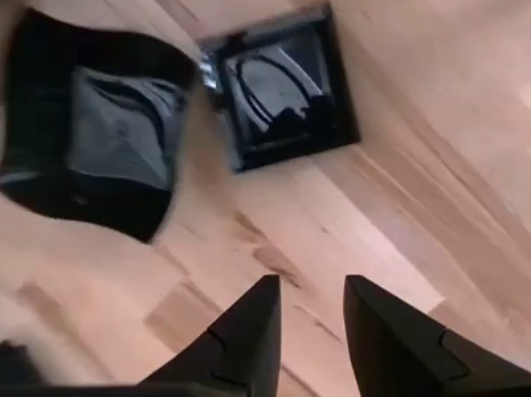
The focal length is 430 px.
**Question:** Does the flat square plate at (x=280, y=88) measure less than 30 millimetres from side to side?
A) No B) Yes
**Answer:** A

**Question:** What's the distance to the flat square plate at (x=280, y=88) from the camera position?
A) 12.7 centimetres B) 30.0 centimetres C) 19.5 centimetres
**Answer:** C

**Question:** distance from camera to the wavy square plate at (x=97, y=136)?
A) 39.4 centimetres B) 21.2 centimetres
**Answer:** B

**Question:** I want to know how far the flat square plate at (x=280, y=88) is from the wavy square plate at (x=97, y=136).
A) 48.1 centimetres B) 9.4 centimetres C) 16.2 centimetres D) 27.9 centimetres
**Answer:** B

